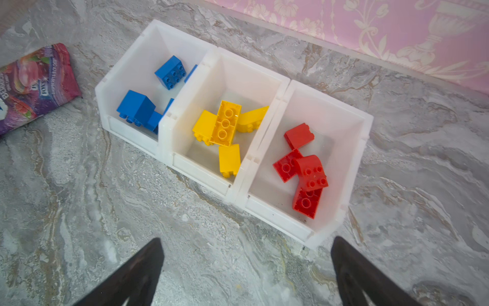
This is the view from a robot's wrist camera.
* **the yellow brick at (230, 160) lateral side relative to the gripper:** left
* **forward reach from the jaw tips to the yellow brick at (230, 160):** 16 cm
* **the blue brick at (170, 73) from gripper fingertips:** 31 cm
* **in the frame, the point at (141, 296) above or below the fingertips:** below
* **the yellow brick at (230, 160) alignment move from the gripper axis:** 2 cm left, then 4 cm down
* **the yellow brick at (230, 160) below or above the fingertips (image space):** above
